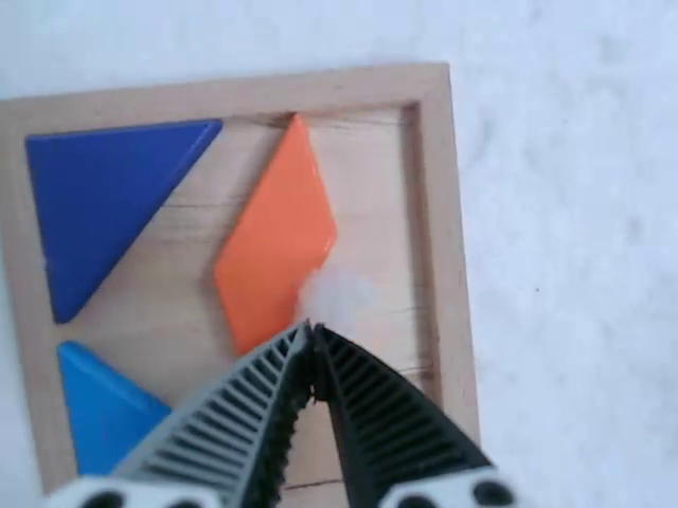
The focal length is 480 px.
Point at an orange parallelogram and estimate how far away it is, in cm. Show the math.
Position in the image: (272, 240)
Edges: (238, 218), (323, 264)
Size in the image = sqrt((323 - 238)**2 + (264 - 218)**2) = 97 px
Actual size ~ 2.7 cm
Depth = focal length * actual size / size in the image = 480 * 2.7 / 97 = 13.4 cm
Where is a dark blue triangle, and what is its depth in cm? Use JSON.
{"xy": [101, 196], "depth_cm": 12.5}
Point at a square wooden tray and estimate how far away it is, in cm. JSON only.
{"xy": [436, 211], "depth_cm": 13.9}
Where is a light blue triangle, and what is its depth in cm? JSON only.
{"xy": [101, 406], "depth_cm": 12.9}
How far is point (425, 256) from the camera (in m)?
0.14
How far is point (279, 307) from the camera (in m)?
0.14
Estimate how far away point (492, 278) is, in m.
0.14
